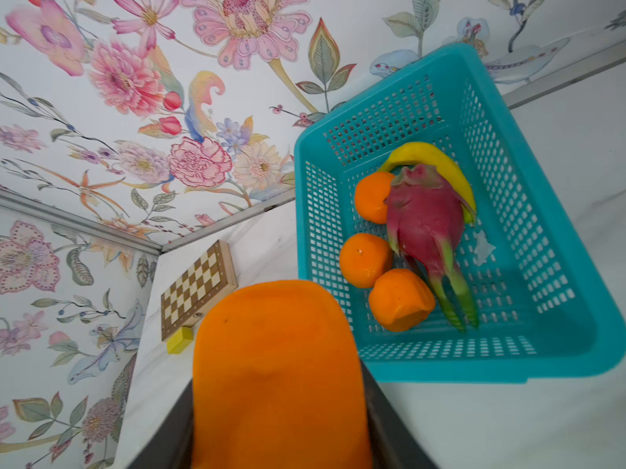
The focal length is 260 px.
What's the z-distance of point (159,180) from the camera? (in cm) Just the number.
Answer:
56.2
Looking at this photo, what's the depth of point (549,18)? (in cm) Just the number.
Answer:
34.9
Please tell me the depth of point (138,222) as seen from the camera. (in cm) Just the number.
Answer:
71.0
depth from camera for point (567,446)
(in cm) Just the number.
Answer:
27.7
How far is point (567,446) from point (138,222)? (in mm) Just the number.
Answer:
881
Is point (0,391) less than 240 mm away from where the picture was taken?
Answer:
no
